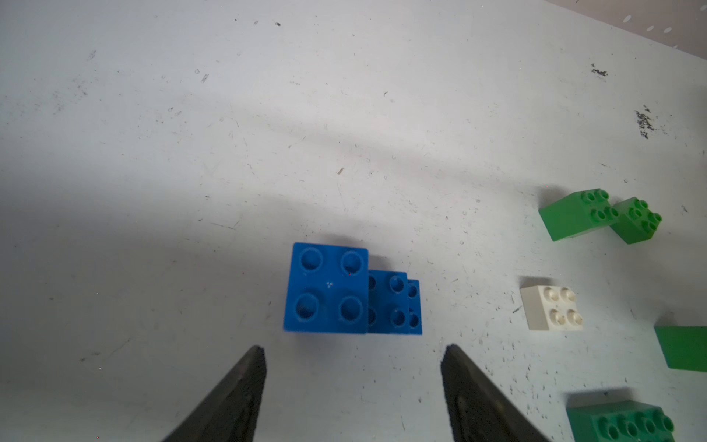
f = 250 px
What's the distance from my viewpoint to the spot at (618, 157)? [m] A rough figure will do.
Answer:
0.30
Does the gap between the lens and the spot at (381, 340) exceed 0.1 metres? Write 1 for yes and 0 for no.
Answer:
1
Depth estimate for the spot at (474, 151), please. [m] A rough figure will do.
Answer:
0.27
